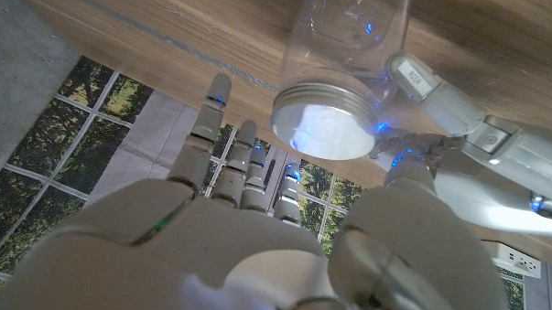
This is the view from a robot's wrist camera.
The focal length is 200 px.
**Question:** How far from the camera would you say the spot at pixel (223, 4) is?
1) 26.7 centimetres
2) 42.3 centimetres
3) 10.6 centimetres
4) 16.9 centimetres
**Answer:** 1) 26.7 centimetres

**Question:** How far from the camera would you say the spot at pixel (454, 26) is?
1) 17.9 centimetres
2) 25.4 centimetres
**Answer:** 1) 17.9 centimetres

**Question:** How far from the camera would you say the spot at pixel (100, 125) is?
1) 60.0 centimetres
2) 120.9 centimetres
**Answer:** 1) 60.0 centimetres

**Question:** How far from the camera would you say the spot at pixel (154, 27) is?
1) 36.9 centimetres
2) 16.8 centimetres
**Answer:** 1) 36.9 centimetres

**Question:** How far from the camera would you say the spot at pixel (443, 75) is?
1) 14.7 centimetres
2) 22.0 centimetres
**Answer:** 2) 22.0 centimetres

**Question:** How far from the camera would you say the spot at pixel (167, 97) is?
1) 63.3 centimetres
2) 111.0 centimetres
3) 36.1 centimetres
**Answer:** 1) 63.3 centimetres

